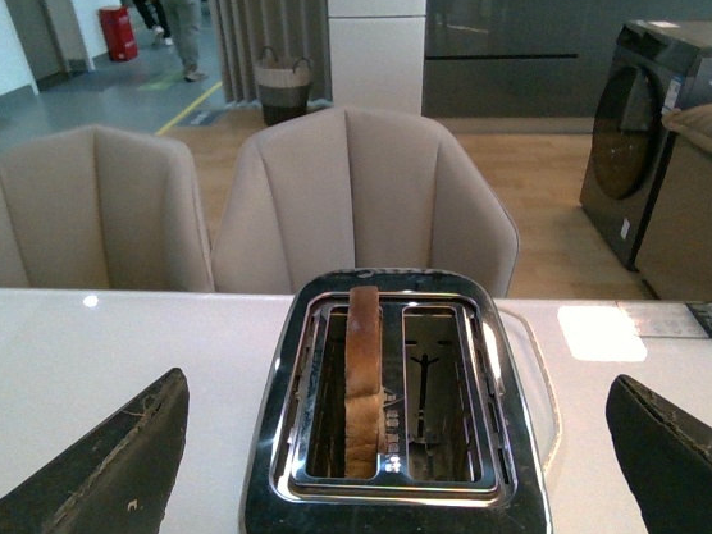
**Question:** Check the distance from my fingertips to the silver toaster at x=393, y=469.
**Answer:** 17.2 cm

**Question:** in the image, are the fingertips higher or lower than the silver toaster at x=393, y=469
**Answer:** higher

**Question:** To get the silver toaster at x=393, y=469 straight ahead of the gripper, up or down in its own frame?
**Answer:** down

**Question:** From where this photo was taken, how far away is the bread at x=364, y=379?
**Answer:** 28.1 cm

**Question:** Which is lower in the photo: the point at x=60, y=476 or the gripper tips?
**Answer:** the point at x=60, y=476

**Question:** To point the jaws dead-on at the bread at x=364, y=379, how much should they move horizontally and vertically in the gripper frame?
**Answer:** left: 0.3 cm and down: 12.0 cm

